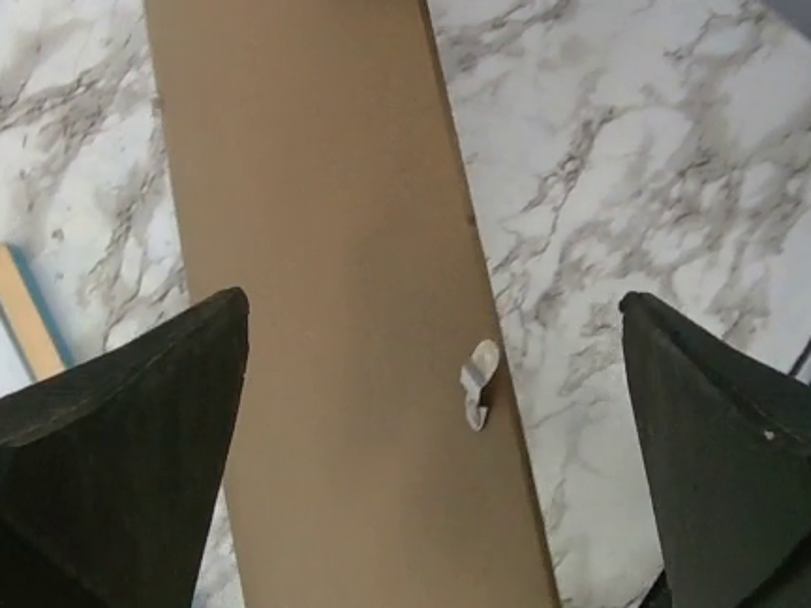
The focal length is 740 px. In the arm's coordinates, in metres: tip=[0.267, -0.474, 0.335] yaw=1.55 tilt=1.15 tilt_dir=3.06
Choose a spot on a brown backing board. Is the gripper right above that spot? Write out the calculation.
Brown backing board: at (389, 533)
Spot straight below the gripper: (426, 320)
Offset right in the image ≈ -0.004 m
Offset up in the image ≈ -0.052 m
Image right, in the arm's axes = (cos(yaw), sin(yaw)) = (cos(1.55), sin(1.55)) = (0.021, 1.000)
Image up, in the arm's axes = (-sin(yaw), cos(yaw)) = (-1.000, 0.021)
Move = offset right × image right + offset up × image up = -0.004 × (0.021, 1.000) + (-0.052) × (-1.000, 0.021) = (0.052, -0.005) m
Goal = tip + move = (0.267, -0.474) + (0.052, -0.005) = (0.319, -0.479) m
Distance to move = √(0.052² + (-0.005)²) = 0.052 m
Lined up (within 0.02 m)? 0.052 ≥ 0.02, so no
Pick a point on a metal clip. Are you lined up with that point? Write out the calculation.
Metal clip: at (481, 366)
Spot straight below the gripper: (426, 320)
Offset right in the image ≈ 0.010 m
Offset up in the image ≈ -0.012 m
Image right, in the arm's axes = (cos(yaw), sin(yaw)) = (cos(1.55), sin(1.55)) = (0.021, 1.000)
Image up, in the arm's axes = (-sin(yaw), cos(yaw)) = (-1.000, 0.021)
Move = offset right × image right + offset up × image up = 0.010 × (0.021, 1.000) + (-0.012) × (-1.000, 0.021) = (0.012, 0.010) m
Goal = tip + move = (0.267, -0.474) + (0.012, 0.010) = (0.279, -0.464) m
Distance to move = √(0.012² + 0.010²) = 0.016 m
Lined up (within 0.02 m)? 0.016 < 0.02, so yes
